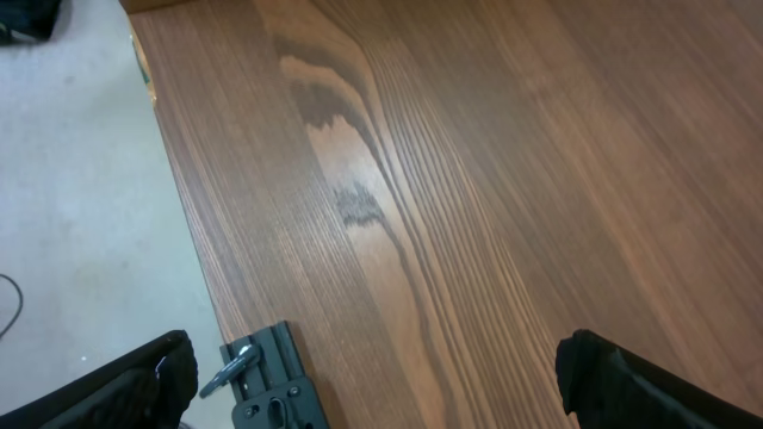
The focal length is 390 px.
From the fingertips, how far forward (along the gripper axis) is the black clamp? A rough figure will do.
Roughly 0.17m.

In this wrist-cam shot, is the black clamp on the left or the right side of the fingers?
I'm going with left.

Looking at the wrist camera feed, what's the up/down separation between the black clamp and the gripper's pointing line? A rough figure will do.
Offset is 0.20m down.

